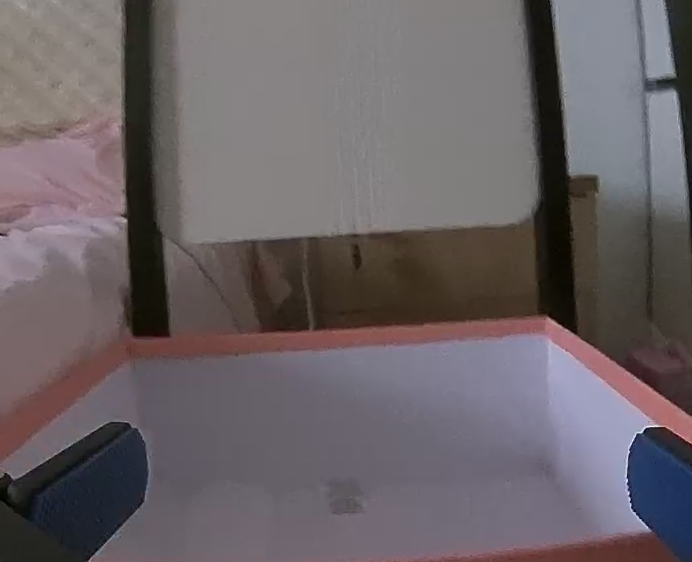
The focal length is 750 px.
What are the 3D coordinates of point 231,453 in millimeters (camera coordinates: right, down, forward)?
(-82, 122, 518)

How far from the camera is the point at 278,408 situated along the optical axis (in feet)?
1.68

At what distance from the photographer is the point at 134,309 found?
0.56m

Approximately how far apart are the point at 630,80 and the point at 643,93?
38mm

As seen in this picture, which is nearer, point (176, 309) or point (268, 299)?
point (176, 309)

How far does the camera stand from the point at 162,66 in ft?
1.80

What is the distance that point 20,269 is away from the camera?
0.51 metres

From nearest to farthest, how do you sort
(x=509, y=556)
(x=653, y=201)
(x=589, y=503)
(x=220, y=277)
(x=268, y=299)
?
1. (x=509, y=556)
2. (x=589, y=503)
3. (x=220, y=277)
4. (x=268, y=299)
5. (x=653, y=201)

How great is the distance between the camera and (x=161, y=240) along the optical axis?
1.837 feet

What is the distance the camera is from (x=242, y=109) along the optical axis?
552mm

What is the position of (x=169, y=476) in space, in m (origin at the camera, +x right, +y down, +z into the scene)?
(-0.129, 0.142, 0.521)

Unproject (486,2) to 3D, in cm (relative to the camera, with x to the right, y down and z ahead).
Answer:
(10.8, -21.5, 54.4)

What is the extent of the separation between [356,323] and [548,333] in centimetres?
52.1

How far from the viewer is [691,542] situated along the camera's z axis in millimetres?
107

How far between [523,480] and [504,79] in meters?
0.30

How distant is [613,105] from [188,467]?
1192 mm

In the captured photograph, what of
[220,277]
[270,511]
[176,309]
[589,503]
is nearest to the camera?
[589,503]

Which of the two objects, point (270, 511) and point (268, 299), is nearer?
point (270, 511)

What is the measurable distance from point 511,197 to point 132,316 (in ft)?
0.99

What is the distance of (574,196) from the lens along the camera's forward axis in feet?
3.27

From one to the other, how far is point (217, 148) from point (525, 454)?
1.043 ft

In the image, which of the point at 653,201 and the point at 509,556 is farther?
the point at 653,201

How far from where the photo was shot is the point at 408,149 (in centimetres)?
55.3
